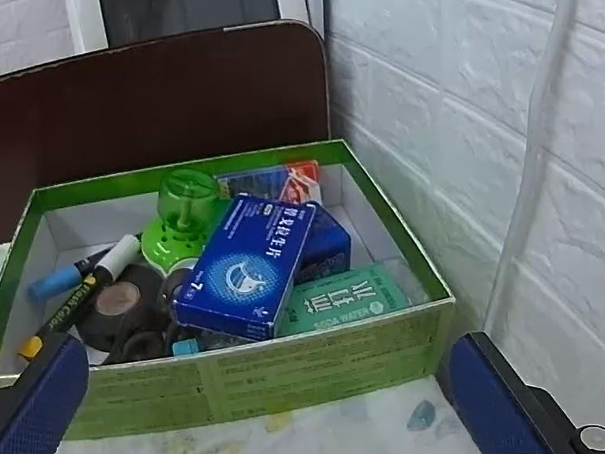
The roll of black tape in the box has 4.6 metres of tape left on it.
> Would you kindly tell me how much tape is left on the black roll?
The black roll has 4.6 metres of tape left.
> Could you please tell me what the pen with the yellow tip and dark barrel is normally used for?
It is normally used for writing, drawing or marking on surfaces.
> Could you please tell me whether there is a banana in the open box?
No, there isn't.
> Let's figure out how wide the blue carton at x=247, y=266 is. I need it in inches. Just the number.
2.3
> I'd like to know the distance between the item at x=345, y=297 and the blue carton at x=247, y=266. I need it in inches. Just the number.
2.3
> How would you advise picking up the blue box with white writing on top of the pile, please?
Grip its sides gently, without crushing it.
